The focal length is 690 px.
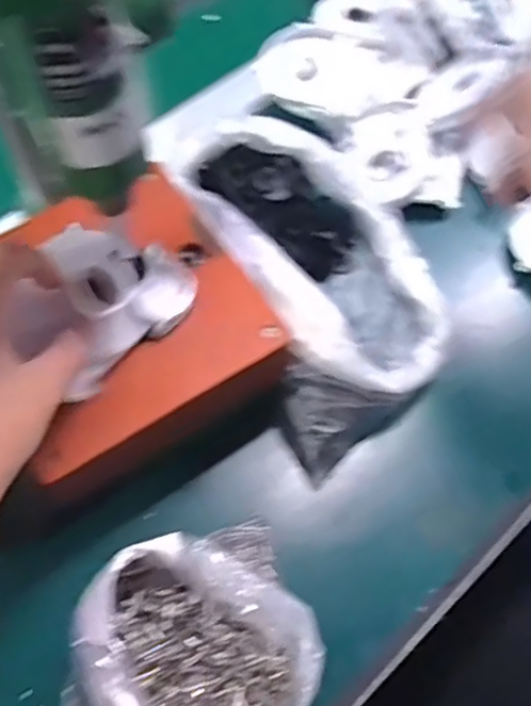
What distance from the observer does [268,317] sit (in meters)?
0.378

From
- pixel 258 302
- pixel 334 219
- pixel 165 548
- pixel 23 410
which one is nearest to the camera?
pixel 23 410

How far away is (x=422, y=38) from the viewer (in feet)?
1.739

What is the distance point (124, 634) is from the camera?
1.097 ft

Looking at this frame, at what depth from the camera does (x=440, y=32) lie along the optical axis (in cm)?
52.8

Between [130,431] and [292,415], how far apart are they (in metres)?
0.097

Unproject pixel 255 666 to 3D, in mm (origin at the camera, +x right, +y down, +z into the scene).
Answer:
(-5, 154, 331)

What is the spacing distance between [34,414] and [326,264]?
0.787 ft

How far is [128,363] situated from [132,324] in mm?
21

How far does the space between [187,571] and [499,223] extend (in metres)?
0.337

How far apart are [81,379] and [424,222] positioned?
11.73 inches

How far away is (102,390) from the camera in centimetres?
35.8

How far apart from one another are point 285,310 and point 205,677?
0.657 feet

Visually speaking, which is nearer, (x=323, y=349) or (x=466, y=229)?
(x=323, y=349)

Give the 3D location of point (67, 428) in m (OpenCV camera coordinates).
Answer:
(-0.099, 0.038, 0.345)

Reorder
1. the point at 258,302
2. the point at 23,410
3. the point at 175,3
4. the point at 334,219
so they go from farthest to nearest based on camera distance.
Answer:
the point at 334,219
the point at 258,302
the point at 23,410
the point at 175,3

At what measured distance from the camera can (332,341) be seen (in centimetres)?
39.4

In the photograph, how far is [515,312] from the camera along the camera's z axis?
52.7cm

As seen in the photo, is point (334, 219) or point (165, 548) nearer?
point (165, 548)

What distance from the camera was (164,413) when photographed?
36.9 cm

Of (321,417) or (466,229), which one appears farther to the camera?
(466,229)

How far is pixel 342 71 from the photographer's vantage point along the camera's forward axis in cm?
51.6

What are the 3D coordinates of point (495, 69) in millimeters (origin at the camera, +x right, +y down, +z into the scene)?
(173, -213, 519)
